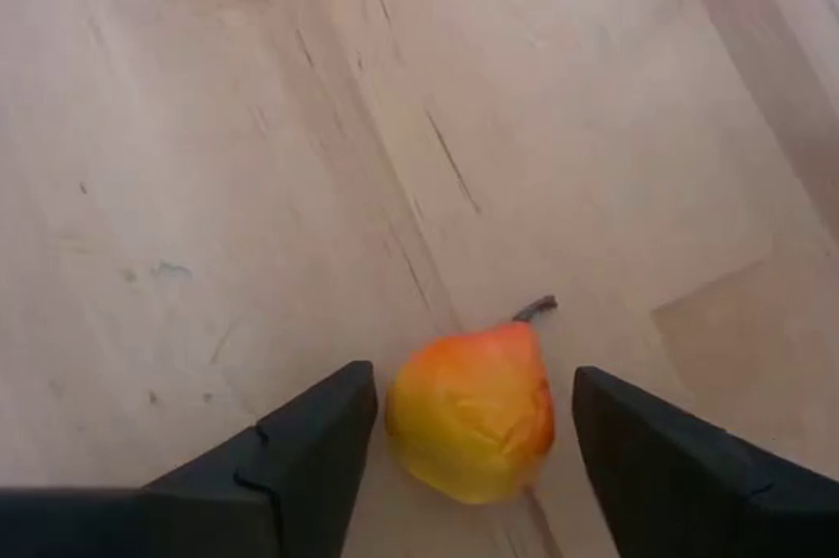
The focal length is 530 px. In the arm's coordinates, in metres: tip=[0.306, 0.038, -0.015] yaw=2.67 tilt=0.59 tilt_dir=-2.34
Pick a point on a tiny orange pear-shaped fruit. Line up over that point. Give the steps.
Tiny orange pear-shaped fruit: pixel (470, 414)
Spot straight below the gripper: (482, 383)
Gap right in the picture ≈ -0.008 m
Gap up in the picture ≈ -0.006 m
Picture right, in the arm's axes = (cos(yaw), sin(yaw)) = (cos(2.67), sin(2.67)) = (-0.891, 0.454)
Picture up, in the arm's axes = (-sin(yaw), cos(yaw)) = (-0.454, -0.891)
Move = gap right × picture right + gap up × picture up = -0.008 × (-0.891, 0.454) + (-0.006) × (-0.454, -0.891) = (0.010, 0.002) m
Goal = tip + move = (0.306, 0.038) + (0.010, 0.002) = (0.316, 0.040) m
Distance to move = √(0.010² + 0.002²) = 0.010 m
Already lined up (within 0.02 m)? 0.010 < 0.02, so yes
